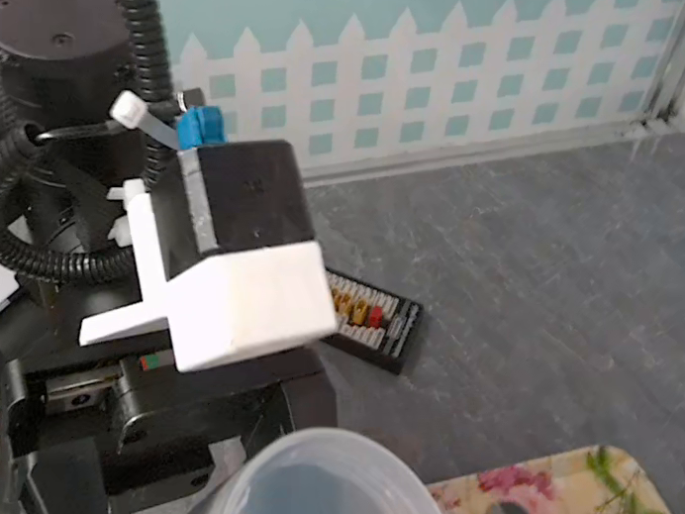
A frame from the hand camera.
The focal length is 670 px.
**Out of point (x=272, y=338) and point (x=40, y=53), which is closer in?
[A] point (x=40, y=53)
[B] point (x=272, y=338)**
B

**Out of point (x=595, y=217) and point (x=680, y=347), which is closer in?
[A] point (x=595, y=217)
[B] point (x=680, y=347)**
B

**Out of point (x=22, y=455) and point (x=467, y=428), which is closer in?
[A] point (x=467, y=428)
[B] point (x=22, y=455)**
B

**Tell me how far it is between point (x=680, y=347) and point (x=467, y=428).
[A] 0.22 meters
[B] 0.38 meters
[C] 0.67 meters
[D] 1.16 meters**
A

